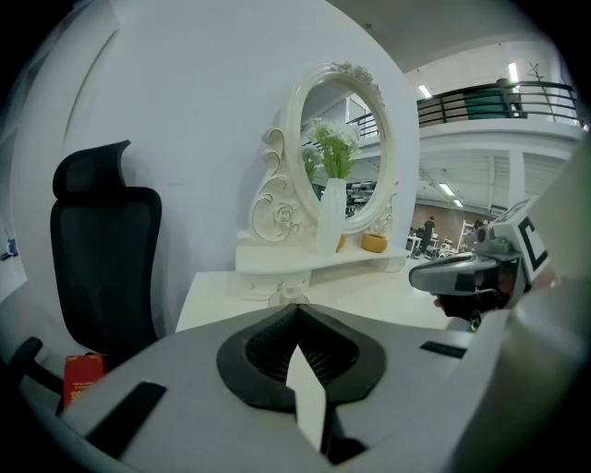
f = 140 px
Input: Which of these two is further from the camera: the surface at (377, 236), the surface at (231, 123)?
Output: surface at (377, 236)
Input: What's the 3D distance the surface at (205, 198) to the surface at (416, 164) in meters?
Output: 1.146
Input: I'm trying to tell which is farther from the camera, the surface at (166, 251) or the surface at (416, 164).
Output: surface at (416, 164)
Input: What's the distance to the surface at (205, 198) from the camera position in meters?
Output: 0.372
